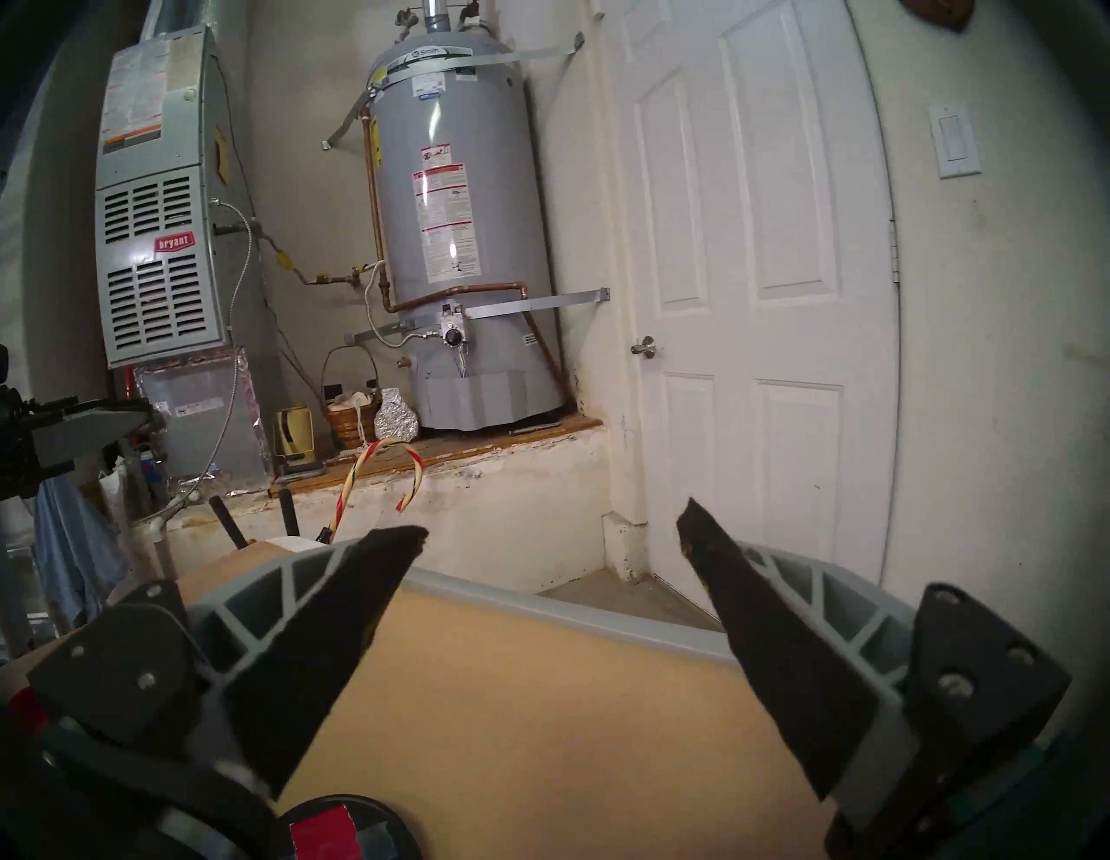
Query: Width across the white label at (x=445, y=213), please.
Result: 185 mm
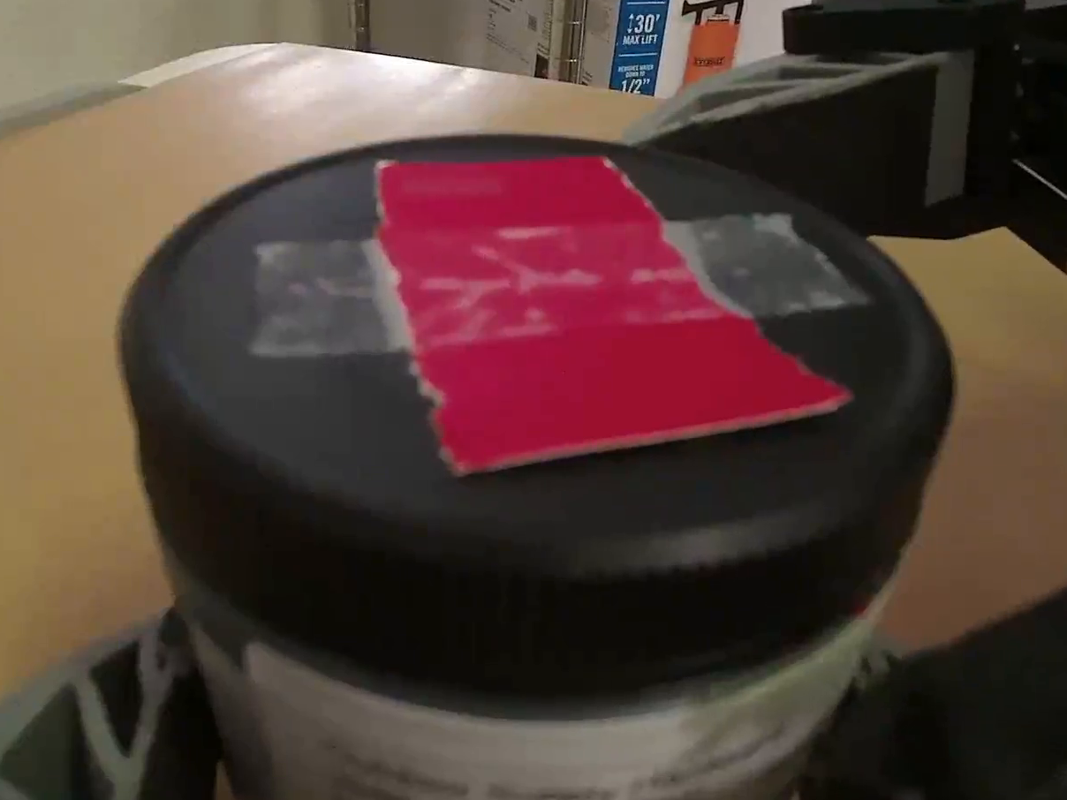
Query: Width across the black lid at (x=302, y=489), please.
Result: 62 mm
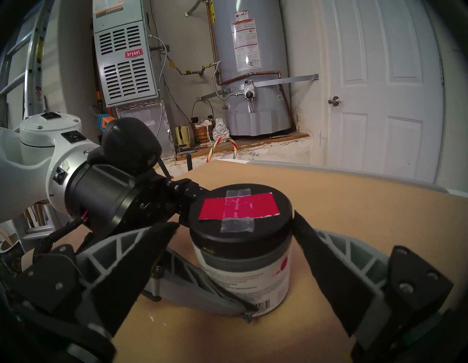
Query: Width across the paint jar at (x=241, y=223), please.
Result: 62 mm
